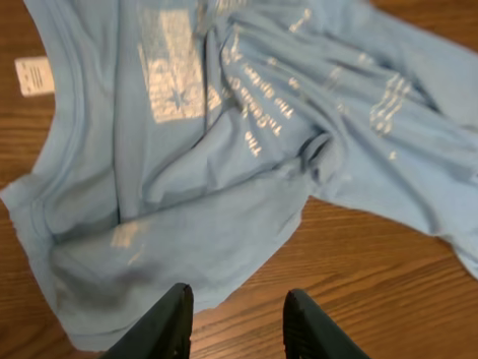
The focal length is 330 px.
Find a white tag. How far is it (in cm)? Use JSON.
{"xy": [35, 79], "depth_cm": 24.5}
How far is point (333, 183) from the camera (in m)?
0.317
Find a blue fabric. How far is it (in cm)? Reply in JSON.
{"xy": [245, 106], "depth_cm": 29.2}
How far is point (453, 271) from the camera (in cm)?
37.1
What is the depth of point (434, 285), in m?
0.365
